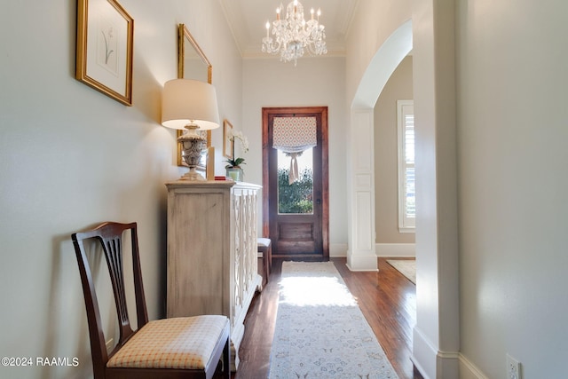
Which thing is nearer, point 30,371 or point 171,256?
point 30,371

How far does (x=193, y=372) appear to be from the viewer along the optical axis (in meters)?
1.03

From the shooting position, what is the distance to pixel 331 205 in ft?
15.5

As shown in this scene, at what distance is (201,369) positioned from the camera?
1029 millimetres

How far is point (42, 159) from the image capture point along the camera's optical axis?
93 centimetres

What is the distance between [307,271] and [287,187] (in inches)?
59.8

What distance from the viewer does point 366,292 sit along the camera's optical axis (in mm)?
3037

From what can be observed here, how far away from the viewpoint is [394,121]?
4773 millimetres

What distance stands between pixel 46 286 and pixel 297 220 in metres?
3.98

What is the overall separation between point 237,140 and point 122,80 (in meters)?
2.89

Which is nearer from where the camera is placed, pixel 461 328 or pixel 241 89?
pixel 461 328

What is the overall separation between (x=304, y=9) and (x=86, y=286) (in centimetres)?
401

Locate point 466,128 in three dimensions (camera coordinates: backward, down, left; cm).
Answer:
(-144, -31, -93)

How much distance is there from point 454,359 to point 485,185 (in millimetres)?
924

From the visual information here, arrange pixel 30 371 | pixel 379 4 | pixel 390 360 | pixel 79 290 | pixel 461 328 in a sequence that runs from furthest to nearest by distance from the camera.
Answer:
pixel 379 4 > pixel 390 360 > pixel 461 328 > pixel 79 290 > pixel 30 371

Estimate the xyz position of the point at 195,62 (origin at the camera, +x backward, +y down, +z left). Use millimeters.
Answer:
(-2379, -1075, 748)

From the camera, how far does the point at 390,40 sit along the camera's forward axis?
2.40 meters

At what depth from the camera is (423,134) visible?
1.67 meters

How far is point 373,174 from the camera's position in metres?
4.04

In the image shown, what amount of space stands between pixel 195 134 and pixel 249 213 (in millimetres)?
923

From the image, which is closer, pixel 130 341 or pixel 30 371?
pixel 30 371

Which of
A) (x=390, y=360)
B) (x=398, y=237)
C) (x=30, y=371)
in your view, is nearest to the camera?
(x=30, y=371)

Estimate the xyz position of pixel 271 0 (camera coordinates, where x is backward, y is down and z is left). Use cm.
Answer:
(-354, -238, 16)
